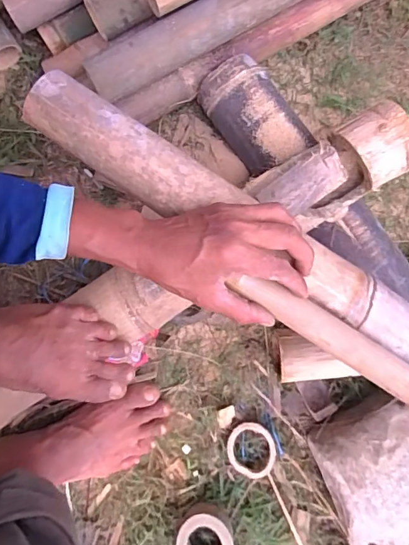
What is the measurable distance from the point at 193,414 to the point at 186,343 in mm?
90

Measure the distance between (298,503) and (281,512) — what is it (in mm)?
26

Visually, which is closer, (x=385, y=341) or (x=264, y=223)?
(x=264, y=223)

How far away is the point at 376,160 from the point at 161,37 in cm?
32.1

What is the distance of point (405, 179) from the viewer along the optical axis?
660 millimetres

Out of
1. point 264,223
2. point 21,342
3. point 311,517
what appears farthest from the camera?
point 311,517

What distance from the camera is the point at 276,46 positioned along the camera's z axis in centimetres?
62.3

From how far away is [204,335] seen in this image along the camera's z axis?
2.111 feet

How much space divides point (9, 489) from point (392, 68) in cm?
76.0

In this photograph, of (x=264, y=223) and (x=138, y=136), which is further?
(x=138, y=136)

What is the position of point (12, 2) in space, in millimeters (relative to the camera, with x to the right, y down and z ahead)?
(-270, -380, 543)

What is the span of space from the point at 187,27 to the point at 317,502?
2.119ft

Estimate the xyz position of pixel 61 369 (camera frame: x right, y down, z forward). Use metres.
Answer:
(-0.151, 0.095, 0.483)

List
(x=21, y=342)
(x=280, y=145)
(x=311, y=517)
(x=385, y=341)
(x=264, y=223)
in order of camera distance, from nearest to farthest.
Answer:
(x=264, y=223), (x=385, y=341), (x=21, y=342), (x=280, y=145), (x=311, y=517)

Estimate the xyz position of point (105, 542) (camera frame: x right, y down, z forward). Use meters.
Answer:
(-0.128, 0.331, 0.633)

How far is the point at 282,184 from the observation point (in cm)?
48.8

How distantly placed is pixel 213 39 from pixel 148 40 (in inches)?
3.74

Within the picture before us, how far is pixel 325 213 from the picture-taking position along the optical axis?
1.718ft

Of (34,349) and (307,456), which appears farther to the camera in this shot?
(307,456)

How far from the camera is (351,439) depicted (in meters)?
0.57

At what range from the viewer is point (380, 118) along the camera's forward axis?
489 millimetres

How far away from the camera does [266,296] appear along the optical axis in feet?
1.38

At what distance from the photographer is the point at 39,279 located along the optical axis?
0.64 metres
